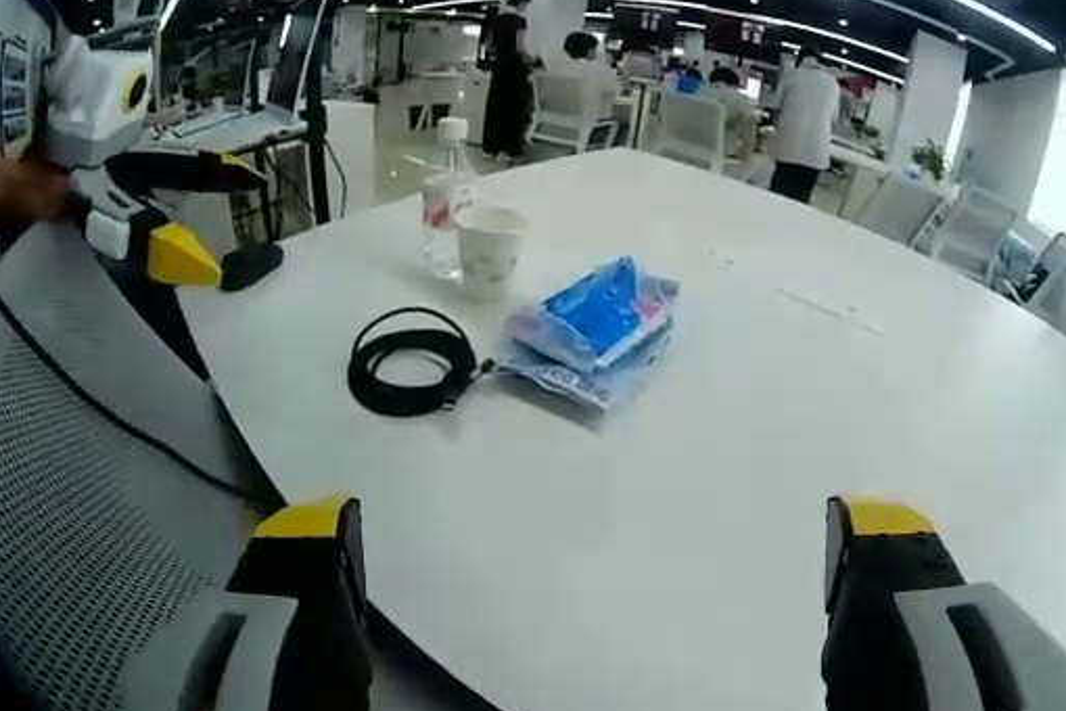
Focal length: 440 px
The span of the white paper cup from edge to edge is 5.9 cm.
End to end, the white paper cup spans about 9.7 cm.
